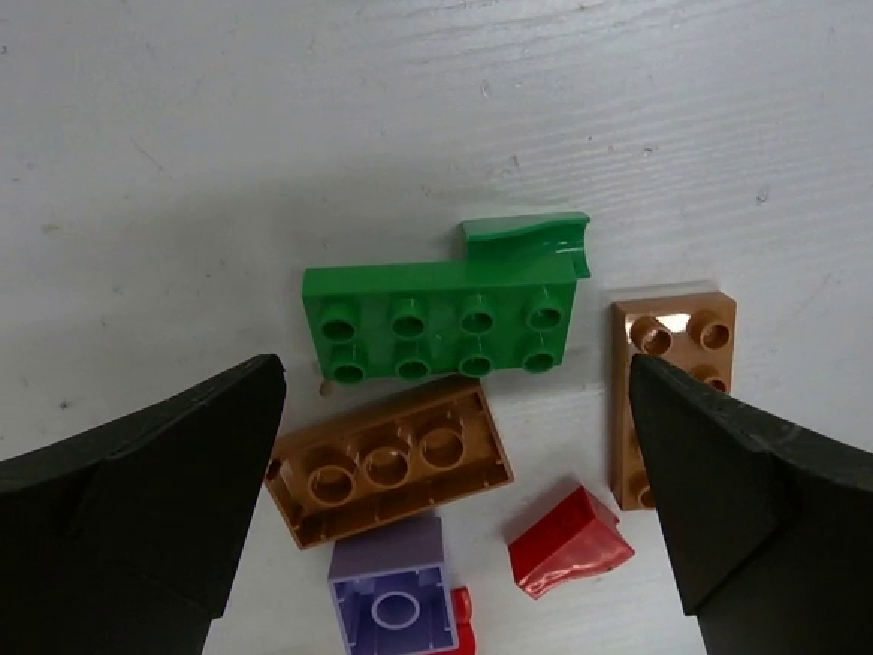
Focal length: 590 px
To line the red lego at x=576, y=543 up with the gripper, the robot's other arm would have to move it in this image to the left.
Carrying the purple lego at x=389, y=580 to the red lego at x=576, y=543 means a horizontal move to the right in the frame.
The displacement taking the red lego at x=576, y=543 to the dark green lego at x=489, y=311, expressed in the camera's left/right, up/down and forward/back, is 26 millimetres left, 67 millimetres up and 33 millimetres back.
